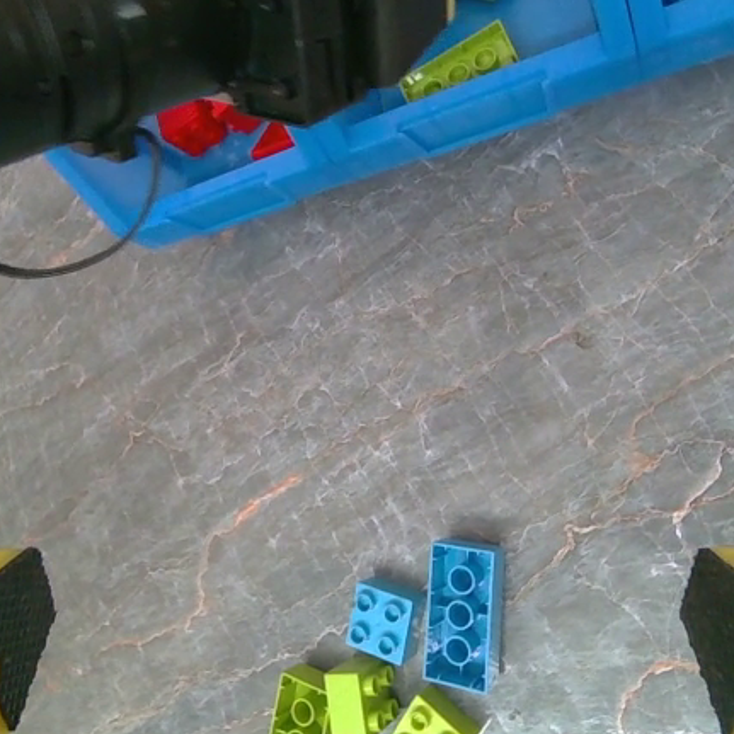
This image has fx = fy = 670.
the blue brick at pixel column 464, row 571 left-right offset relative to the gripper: 48 millimetres to the right
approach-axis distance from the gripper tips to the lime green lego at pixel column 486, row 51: 319 millimetres
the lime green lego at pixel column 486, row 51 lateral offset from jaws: 66 millimetres to the right
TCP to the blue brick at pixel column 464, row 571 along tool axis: 169 millimetres
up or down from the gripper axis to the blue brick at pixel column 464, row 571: down
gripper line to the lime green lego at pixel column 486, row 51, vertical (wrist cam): 50 millimetres up
